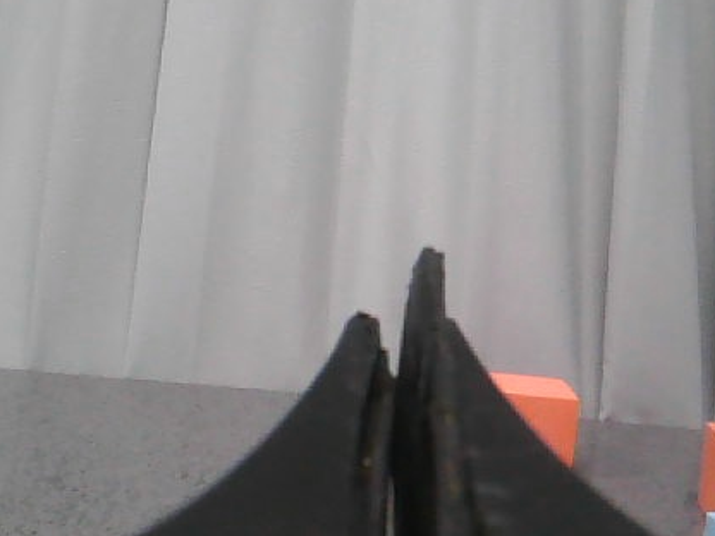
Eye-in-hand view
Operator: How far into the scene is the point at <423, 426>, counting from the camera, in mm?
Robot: about 99 mm
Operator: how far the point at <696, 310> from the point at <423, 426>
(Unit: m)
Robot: about 0.748 m
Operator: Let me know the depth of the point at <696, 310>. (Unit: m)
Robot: about 0.780 m
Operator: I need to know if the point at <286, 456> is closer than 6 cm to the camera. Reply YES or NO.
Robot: NO
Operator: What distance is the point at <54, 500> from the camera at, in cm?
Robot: about 54.4 cm
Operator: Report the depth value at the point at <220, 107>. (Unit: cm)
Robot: about 78.0 cm
